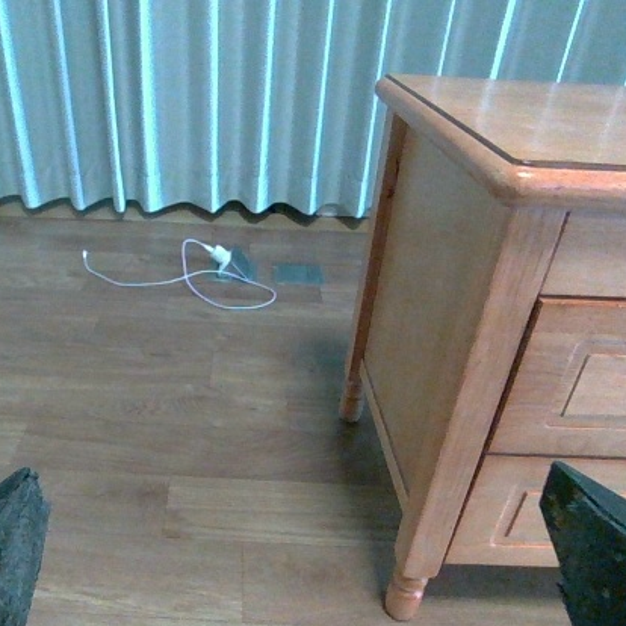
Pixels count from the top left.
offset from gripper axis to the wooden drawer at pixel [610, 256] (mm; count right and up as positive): 254, -70
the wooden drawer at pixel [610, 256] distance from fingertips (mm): 412
